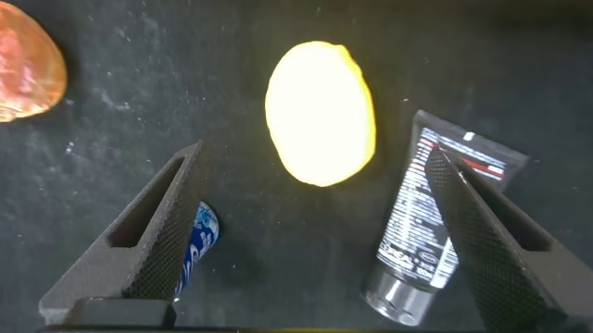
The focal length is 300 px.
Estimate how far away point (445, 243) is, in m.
0.182
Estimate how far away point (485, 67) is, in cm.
18.1
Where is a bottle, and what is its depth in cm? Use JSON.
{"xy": [199, 240], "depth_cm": 20.7}
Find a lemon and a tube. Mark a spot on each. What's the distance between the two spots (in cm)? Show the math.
Lemon: at (320, 111), depth ≈ 15.0 cm
Tube: at (435, 230), depth ≈ 18.3 cm
Difference across the image ≈ 9.9 cm
Depth difference = 18.3 - 15.0 = 3.3 cm
Distance = √(difference across the image² + depth difference²) = √(9.9² + 3.3²) = 10.4 cm
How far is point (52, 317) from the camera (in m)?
0.063
